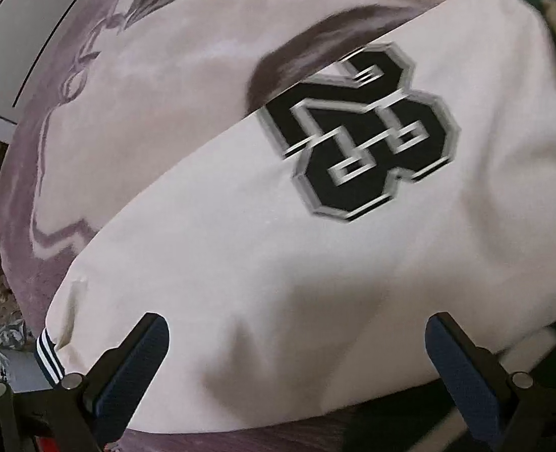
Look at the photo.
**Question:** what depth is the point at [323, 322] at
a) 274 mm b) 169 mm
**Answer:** b)

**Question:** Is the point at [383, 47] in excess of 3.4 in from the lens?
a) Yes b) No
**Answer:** a)

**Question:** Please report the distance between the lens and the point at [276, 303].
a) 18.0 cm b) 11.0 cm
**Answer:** a)

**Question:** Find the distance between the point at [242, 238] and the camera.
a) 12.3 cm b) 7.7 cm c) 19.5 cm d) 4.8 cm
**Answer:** c)

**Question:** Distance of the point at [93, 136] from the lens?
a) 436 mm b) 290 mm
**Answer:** b)

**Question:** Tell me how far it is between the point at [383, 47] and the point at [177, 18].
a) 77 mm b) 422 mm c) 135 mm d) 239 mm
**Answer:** d)

